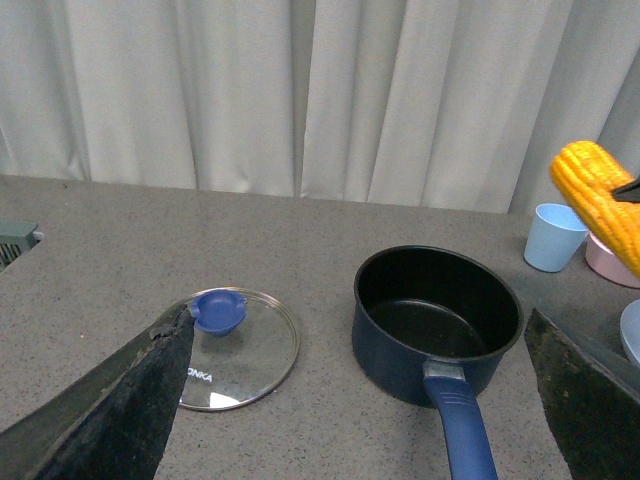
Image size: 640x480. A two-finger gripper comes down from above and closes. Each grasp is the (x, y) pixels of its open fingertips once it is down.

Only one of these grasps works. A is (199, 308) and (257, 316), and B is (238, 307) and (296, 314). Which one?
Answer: A

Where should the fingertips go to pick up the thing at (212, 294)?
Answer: [[196, 332], [255, 323]]

